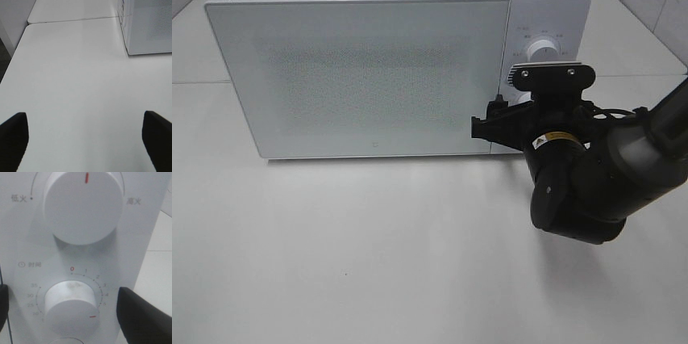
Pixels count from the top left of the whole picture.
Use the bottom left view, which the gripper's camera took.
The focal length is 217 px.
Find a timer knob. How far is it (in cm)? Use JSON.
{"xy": [71, 306], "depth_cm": 12.4}
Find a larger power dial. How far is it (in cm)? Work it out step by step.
Position in the image: (82, 208)
Edges: (44, 208), (122, 208)
Size in pixels = 122 - 44 = 78 px
Actual size ≈ 3.3 cm
Depth = focal length × actual size / size in pixels = 217 × 3.3 / 78 = 9.2 cm
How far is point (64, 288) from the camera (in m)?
0.129
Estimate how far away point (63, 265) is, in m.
0.127
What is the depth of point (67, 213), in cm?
9.3
